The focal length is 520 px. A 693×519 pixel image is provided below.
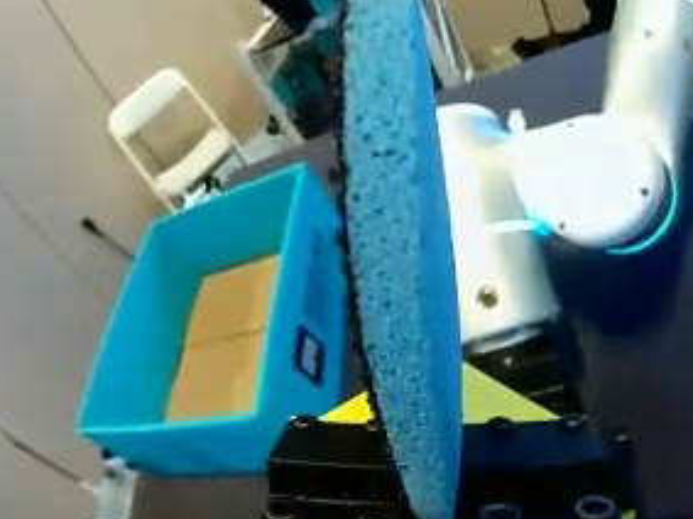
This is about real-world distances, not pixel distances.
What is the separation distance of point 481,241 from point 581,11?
2060 mm

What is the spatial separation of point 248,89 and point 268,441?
2.41 m

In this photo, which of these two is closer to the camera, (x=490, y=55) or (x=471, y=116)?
(x=471, y=116)

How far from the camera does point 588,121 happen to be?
336 mm

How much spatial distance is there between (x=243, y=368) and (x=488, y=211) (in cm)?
45.4

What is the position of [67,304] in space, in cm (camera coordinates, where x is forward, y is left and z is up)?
(183.7, 110.6, -21.8)

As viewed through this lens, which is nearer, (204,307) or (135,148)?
(204,307)

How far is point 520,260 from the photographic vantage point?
1.179 ft

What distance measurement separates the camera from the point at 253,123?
2.70 meters

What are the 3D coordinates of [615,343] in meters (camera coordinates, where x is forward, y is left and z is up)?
(0.463, -0.261, -0.093)

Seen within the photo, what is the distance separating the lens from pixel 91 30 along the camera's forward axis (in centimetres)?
200.9

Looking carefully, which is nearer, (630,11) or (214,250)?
(630,11)

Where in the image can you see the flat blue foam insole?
(400, 233)

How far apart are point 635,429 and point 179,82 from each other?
233.3 cm

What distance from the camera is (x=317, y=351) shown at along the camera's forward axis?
57.6 cm

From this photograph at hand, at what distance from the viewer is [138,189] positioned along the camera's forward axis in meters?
2.34

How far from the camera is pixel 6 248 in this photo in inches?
64.08

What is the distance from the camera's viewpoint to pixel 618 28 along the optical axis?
383 mm
